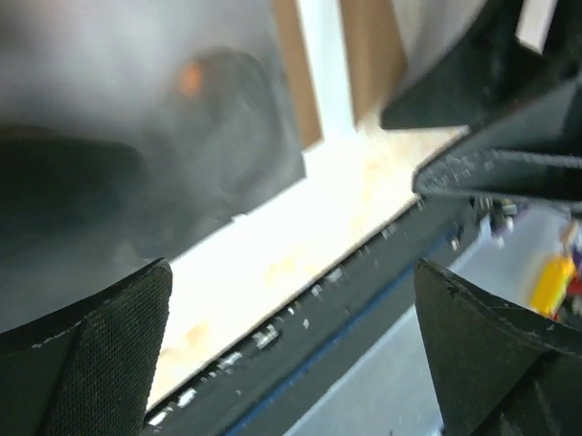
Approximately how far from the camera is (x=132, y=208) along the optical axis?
170 mm

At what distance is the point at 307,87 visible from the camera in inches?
8.25

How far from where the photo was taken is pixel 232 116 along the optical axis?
0.607 ft

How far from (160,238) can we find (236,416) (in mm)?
160

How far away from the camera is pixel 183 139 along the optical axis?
17.3 centimetres

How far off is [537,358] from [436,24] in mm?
250

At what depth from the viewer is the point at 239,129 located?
19.0 centimetres

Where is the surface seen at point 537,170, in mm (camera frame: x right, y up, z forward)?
(118, 23, 196)

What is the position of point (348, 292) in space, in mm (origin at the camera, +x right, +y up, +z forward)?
(45, -57, 320)

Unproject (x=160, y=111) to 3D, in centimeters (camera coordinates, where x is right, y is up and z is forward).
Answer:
(-5.1, 4.2, 16.2)

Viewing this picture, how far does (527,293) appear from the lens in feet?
2.444

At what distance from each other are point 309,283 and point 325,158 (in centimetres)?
9.0

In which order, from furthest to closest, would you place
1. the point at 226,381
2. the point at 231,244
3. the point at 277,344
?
1. the point at 277,344
2. the point at 226,381
3. the point at 231,244

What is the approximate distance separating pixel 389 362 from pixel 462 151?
290 mm

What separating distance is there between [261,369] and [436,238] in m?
0.209

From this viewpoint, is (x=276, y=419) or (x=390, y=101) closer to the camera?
(x=390, y=101)

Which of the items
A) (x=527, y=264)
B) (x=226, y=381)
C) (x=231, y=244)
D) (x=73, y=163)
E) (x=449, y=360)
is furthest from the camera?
(x=527, y=264)

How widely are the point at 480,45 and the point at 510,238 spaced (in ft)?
1.245

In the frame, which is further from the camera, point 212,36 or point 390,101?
point 390,101

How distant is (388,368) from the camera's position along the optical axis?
425 mm

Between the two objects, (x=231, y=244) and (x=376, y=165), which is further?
(x=376, y=165)

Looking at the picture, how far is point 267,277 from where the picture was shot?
9.83 inches

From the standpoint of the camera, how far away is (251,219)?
21.9 cm
